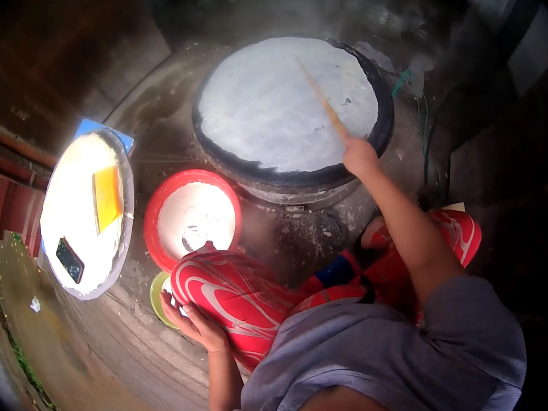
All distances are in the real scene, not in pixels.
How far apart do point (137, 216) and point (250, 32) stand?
122.8 centimetres

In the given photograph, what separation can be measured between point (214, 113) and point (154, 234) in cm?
47.5

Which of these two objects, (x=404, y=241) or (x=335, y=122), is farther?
(x=335, y=122)

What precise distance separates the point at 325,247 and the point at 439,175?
0.64 m

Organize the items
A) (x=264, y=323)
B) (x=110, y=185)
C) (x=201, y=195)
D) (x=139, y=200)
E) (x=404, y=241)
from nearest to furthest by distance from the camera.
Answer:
(x=404, y=241), (x=264, y=323), (x=110, y=185), (x=201, y=195), (x=139, y=200)

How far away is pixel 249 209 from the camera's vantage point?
773 mm

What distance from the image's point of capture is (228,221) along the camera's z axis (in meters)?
0.73

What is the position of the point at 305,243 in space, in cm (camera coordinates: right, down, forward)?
(11.0, 13.4, 76.2)

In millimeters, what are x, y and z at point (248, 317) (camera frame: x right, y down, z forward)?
(-46, 210, 369)

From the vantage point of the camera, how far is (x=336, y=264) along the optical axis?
0.57 metres

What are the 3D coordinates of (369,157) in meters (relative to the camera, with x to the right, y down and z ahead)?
(0.185, -0.091, 0.391)

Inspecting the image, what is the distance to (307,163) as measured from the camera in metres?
0.49

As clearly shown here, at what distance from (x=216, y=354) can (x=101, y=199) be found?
519mm

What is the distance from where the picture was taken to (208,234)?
2.391 feet

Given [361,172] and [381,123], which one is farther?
[381,123]

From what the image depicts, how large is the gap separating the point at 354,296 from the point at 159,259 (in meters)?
0.61

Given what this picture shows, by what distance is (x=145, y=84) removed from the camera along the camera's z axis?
3.310 feet

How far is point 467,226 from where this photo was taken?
1.100 feet

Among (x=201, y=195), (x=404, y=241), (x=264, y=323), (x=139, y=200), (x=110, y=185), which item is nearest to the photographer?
(x=404, y=241)

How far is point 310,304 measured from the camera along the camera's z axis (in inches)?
15.33

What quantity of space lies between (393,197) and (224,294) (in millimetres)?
341

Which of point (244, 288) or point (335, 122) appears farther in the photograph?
point (335, 122)

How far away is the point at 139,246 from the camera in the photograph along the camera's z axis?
79.9 cm
